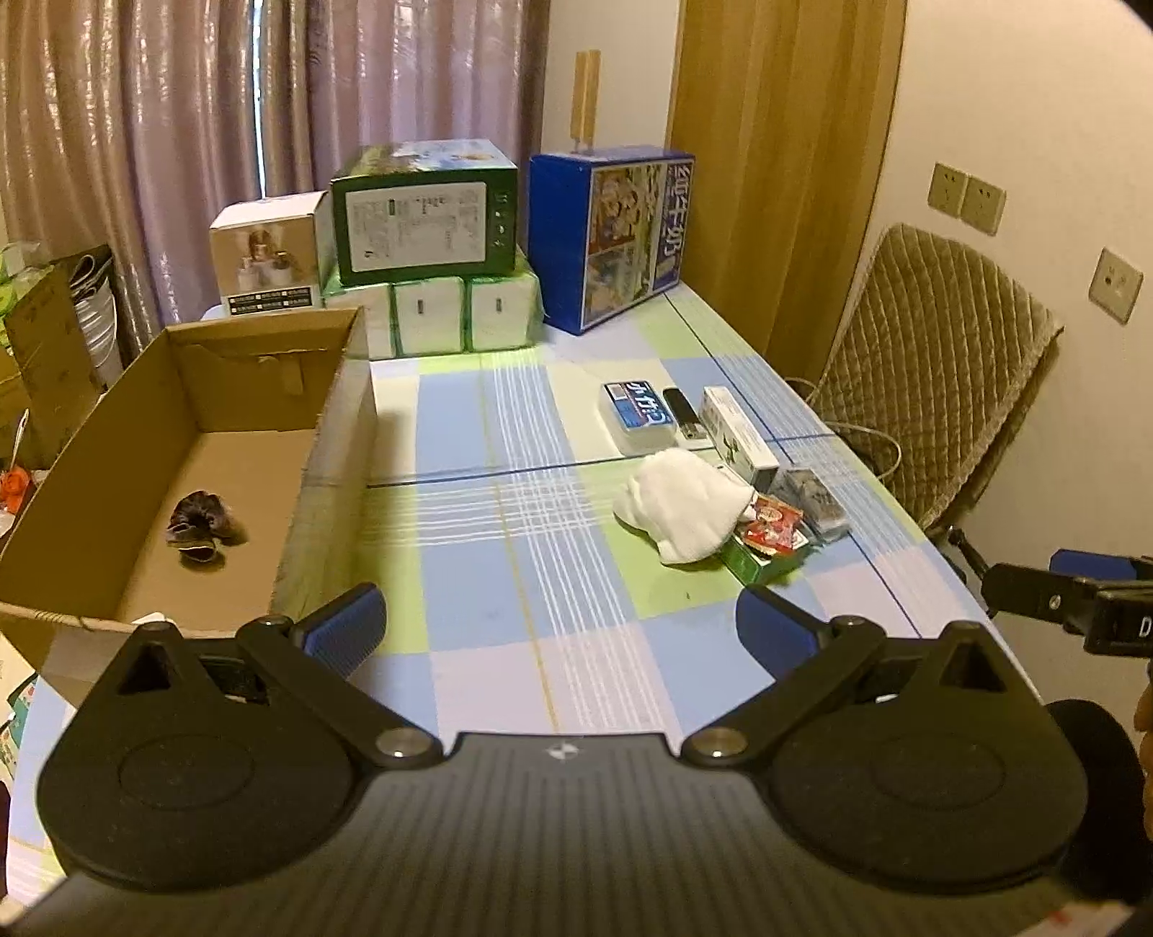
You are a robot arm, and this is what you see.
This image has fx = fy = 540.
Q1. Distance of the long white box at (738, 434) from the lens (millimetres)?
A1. about 489 millimetres

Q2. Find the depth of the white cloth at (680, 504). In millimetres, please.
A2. about 395 millimetres

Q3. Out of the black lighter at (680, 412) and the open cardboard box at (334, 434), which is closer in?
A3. the open cardboard box

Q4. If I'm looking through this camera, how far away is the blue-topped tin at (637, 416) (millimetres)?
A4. about 513 millimetres

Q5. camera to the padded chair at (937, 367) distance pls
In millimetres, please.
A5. about 781 millimetres

